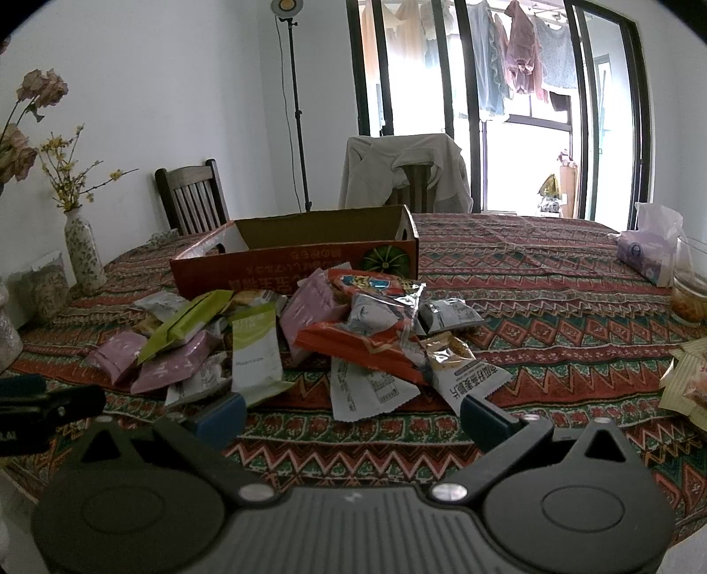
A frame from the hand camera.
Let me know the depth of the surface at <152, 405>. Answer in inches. It's roughly 10in from the lens.
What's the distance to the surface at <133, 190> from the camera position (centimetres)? Roughly 80cm from the viewpoint.
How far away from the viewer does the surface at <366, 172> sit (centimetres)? Roughly 127cm.
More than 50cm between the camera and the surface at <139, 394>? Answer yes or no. no
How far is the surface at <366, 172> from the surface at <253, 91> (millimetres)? That's roughly 1037mm.
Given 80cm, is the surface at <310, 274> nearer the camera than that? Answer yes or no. yes
